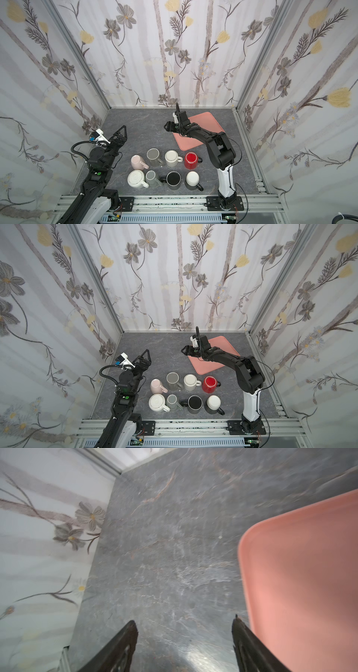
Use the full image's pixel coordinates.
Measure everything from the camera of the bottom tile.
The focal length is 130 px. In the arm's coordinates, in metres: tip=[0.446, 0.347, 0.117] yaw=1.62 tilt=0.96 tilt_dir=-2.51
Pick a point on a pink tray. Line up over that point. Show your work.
Pink tray: pixel (300, 584)
Spot straight below the gripper: (228, 613)
Gap right in the image ~ 0.079 m
Gap up in the image ~ 0.031 m
Image right, in the arm's axes = (cos(yaw), sin(yaw)) = (cos(1.62), sin(1.62)) = (-0.049, 0.999)
Image up, in the arm's axes = (-sin(yaw), cos(yaw)) = (-0.999, -0.049)
Move = gap right * image right + gap up * image up = 0.079 * (-0.049, 0.999) + 0.031 * (-0.999, -0.049) = (-0.035, 0.077) m
Goal = tip + move = (0.446, 0.347) + (-0.035, 0.077) = (0.411, 0.424) m
Length of the move = sqrt((-0.035)**2 + 0.077**2) = 0.085 m
Already lined up (within 0.02 m)? 0.085 >= 0.02, so no
